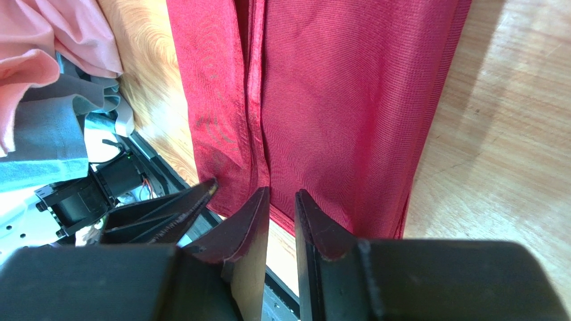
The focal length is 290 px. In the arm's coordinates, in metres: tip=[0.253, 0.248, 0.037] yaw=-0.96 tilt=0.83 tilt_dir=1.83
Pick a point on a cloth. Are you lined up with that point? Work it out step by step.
Cloth: at (312, 112)
Spot straight below the gripper: (307, 175)
Offset right in the image ≈ 0.000 m
Offset up in the image ≈ 0.038 m
Image right, in the arm's axes = (cos(yaw), sin(yaw)) = (cos(-0.96), sin(-0.96)) = (0.574, -0.819)
Image up, in the arm's axes = (-sin(yaw), cos(yaw)) = (0.819, 0.574)
Move = offset right · image right + offset up · image up = 0.000 · (0.574, -0.819) + 0.038 · (0.819, 0.574) = (0.031, 0.022) m
New position = tip + move = (0.253, 0.248) + (0.031, 0.022) = (0.284, 0.270) m
Length of the move = √(0.031² + 0.022²) = 0.038 m
Lined up (within 0.02 m)? 0.038 ≥ 0.02, so no
